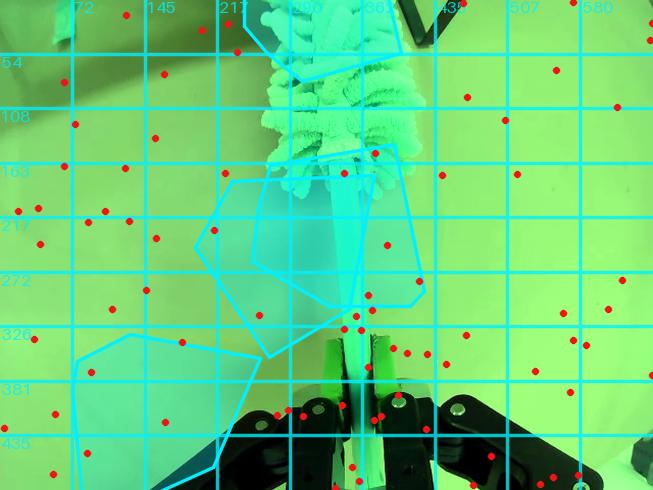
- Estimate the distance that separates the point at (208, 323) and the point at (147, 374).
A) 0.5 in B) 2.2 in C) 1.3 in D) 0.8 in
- B
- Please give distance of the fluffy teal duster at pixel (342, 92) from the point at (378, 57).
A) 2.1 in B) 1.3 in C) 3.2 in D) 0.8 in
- D
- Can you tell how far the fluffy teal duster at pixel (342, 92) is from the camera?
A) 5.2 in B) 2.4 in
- A
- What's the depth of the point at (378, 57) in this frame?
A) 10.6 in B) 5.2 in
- B
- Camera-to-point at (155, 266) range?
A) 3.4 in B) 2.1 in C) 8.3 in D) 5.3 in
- C
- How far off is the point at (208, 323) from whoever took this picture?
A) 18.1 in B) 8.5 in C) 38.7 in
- B
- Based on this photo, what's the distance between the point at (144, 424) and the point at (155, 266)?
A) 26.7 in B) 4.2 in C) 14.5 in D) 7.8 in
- B
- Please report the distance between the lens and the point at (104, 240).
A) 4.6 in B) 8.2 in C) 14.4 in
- B
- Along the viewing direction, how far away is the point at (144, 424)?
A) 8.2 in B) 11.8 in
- A
